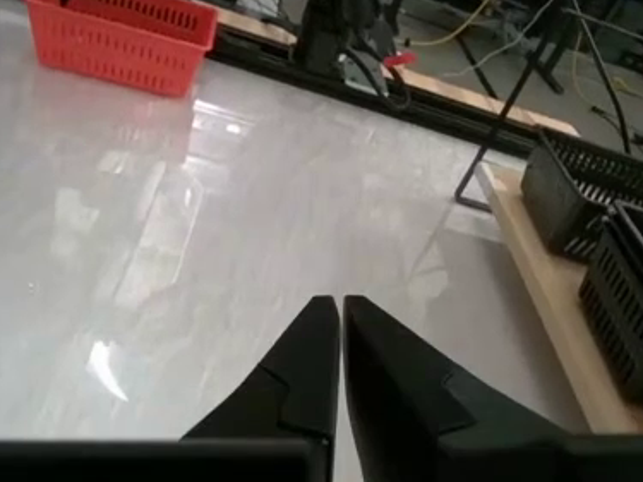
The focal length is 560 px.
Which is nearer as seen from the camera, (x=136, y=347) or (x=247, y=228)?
(x=136, y=347)

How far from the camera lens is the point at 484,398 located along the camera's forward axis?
68mm

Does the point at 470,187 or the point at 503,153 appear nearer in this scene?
the point at 470,187

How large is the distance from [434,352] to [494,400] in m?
0.015

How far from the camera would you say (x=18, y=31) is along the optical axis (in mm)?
498

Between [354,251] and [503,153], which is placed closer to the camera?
[354,251]

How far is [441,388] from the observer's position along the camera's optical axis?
0.070 meters

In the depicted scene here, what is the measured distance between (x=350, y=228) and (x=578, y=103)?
11.296 feet

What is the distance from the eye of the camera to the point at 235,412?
6.3 cm

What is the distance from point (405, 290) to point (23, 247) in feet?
0.788

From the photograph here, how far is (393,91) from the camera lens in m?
0.628

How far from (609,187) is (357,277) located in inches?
9.38

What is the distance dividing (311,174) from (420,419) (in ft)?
1.355

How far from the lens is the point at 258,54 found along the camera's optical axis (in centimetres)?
58.8

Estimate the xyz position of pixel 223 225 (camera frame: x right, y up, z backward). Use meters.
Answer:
(-0.066, 0.011, -0.378)

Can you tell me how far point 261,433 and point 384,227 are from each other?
0.387 m

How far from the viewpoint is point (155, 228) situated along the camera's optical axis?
35.2cm

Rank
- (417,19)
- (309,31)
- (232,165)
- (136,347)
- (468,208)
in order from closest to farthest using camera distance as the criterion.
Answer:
(136,347)
(232,165)
(468,208)
(309,31)
(417,19)

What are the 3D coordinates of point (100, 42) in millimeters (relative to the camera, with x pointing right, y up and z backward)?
(-180, 162, -445)

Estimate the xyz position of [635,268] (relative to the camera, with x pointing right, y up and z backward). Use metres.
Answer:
(0.170, -0.015, -0.309)

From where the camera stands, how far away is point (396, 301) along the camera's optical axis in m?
0.376

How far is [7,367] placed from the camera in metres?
0.247

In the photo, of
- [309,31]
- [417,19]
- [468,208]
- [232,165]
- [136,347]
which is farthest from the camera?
[417,19]
